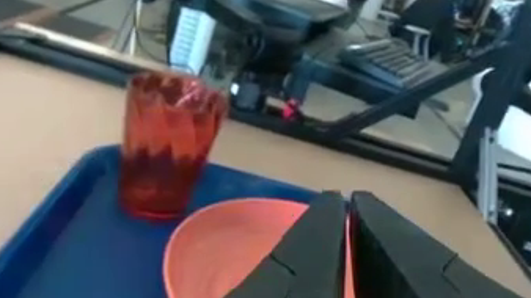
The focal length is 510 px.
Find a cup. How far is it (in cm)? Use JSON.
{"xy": [168, 145], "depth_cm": 48.7}
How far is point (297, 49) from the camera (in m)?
0.81
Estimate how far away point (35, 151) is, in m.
0.58
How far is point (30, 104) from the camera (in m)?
0.68
